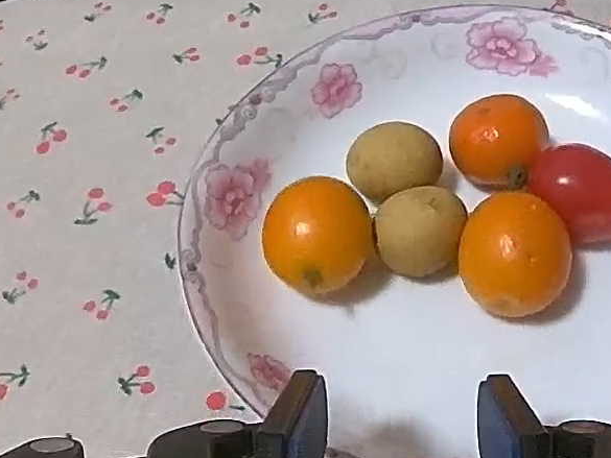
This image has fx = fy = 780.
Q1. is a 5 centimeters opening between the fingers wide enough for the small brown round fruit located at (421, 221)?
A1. Yes.

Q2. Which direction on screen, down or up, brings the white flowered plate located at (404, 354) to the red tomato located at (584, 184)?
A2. up

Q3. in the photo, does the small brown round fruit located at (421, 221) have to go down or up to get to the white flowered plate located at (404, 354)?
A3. down

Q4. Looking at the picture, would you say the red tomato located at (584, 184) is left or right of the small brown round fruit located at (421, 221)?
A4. right

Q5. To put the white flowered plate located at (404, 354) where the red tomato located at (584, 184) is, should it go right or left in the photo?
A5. right

